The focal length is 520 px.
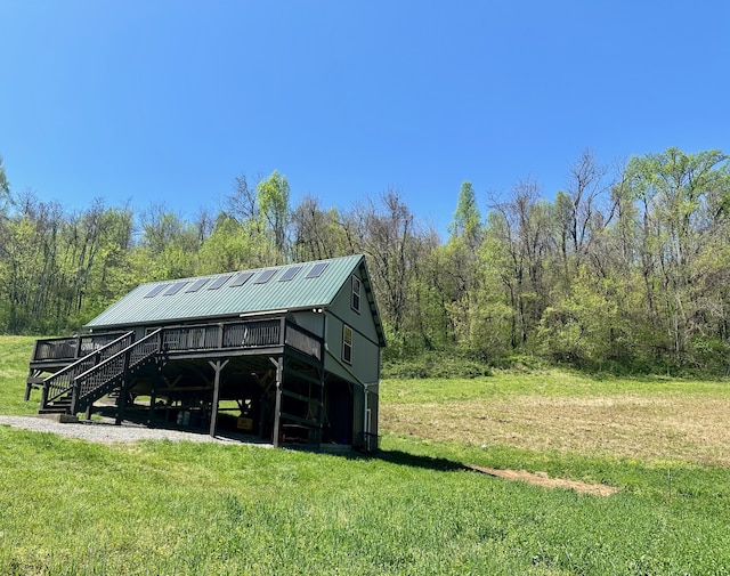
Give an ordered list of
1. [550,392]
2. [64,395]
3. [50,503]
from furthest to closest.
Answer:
[550,392] > [64,395] > [50,503]

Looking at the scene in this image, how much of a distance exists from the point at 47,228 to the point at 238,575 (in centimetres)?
5649

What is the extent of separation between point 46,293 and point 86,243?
5.99m

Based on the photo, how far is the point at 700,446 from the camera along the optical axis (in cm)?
1888

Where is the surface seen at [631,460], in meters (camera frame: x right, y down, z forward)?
(8.95, 5.79, 17.39)

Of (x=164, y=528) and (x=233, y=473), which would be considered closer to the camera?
(x=164, y=528)

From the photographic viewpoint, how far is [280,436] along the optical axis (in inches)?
641

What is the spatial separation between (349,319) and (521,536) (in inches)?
566

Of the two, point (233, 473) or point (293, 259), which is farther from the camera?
point (293, 259)

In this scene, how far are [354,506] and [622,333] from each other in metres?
34.8

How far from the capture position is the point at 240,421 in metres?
19.7

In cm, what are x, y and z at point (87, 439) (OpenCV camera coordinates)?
(-610, 333, 1137)

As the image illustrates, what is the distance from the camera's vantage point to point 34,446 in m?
9.52

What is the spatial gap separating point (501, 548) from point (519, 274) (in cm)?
3921

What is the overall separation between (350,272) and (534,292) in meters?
26.6

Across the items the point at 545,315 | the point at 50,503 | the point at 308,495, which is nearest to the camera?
the point at 50,503

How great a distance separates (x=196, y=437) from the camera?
14477 mm

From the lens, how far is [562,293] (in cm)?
4059

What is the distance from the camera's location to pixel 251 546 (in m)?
5.38

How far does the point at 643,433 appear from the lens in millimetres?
21016

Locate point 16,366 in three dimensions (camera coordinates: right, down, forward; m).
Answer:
(-19.24, 4.35, 28.58)

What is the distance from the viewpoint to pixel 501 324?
129 feet

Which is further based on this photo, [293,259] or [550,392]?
[293,259]
